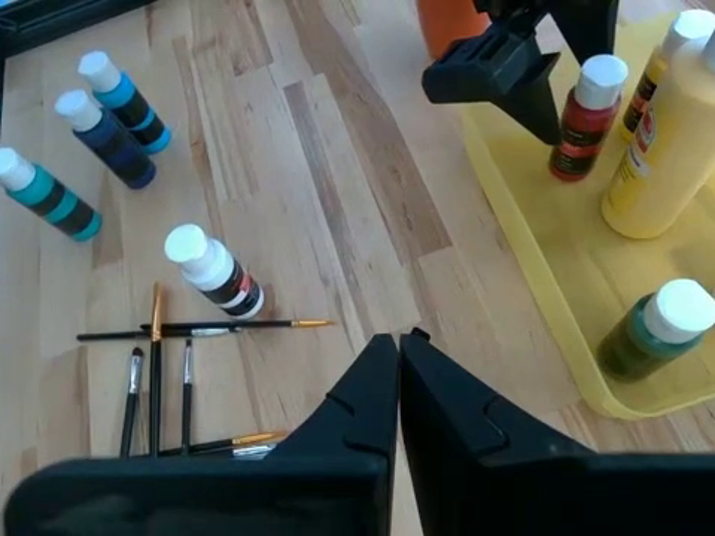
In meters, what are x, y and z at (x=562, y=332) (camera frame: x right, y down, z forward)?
(0.128, 0.041, 0.302)

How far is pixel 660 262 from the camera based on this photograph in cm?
34.0

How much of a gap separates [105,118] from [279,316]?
221 millimetres

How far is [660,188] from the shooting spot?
29.5cm

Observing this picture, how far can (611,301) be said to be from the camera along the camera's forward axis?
335 mm

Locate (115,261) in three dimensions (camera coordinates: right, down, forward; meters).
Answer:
(-0.215, -0.006, 0.427)

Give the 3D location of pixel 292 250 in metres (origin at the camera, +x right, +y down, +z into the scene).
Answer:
(-0.053, -0.014, 0.399)

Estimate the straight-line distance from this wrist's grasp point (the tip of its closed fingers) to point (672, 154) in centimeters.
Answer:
24.5

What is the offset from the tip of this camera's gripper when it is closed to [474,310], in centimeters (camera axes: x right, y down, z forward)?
(7.4, 1.2, 24.0)

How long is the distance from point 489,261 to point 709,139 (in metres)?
0.155

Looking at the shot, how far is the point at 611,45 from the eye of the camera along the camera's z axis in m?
0.323

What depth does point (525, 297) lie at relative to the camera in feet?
1.138

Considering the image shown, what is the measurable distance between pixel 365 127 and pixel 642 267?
254 mm

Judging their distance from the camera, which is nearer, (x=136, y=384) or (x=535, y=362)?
(x=535, y=362)

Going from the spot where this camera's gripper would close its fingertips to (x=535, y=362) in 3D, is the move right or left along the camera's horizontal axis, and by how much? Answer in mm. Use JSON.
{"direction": "right", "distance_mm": 110}

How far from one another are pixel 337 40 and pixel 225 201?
212 millimetres

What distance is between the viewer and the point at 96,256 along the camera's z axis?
433mm

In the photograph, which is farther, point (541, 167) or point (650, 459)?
point (541, 167)

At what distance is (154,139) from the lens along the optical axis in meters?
0.462

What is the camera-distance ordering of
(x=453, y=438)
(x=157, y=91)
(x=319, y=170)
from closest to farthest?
(x=453, y=438) → (x=319, y=170) → (x=157, y=91)

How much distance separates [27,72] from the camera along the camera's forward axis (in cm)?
57.3

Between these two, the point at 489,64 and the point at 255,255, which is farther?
the point at 255,255

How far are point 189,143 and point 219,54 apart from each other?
12.2 centimetres

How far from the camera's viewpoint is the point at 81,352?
0.393 metres

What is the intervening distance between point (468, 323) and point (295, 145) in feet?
0.753

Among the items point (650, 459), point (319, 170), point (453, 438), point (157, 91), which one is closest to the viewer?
point (650, 459)

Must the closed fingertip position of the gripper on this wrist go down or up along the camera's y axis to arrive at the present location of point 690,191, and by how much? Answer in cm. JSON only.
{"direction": "up", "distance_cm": 6.6}
